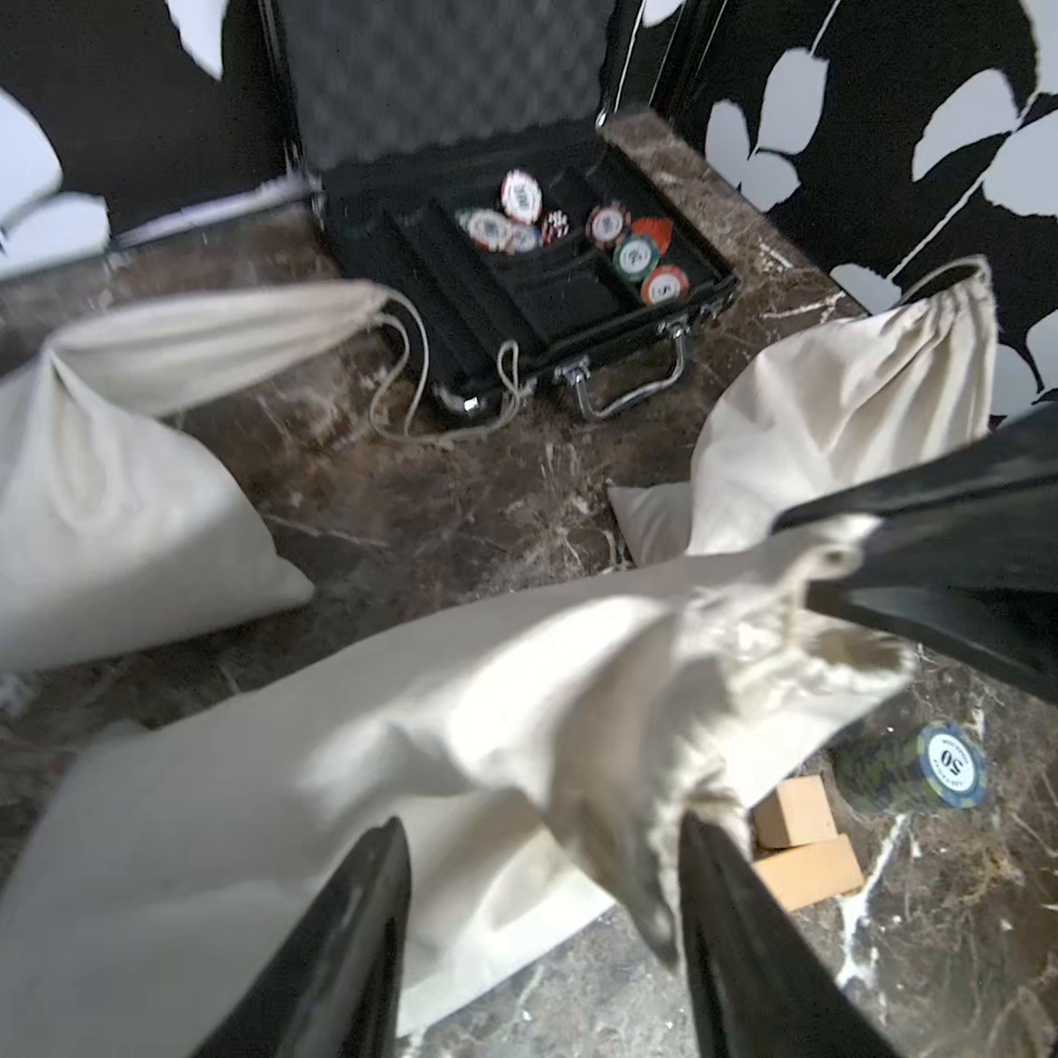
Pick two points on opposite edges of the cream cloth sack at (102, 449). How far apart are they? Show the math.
Real size ≈ 13.3 cm
Opposite edges: (77, 322), (142, 648)
Size in the image = sqrt((142 - 77)^2 + (648 - 322)^2) = 332 px
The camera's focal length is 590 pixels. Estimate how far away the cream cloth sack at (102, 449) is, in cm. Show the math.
Distance = focal length * real size / size in the image = 590 * 13.3 / 332 = 23.6 cm
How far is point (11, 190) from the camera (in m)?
0.39
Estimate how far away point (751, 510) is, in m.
0.34
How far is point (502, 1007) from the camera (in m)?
0.27
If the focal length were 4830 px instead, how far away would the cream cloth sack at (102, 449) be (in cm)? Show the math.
Distance = focal length * real size / size in the image = 4830 * 13.3 / 332 = 193.5 cm
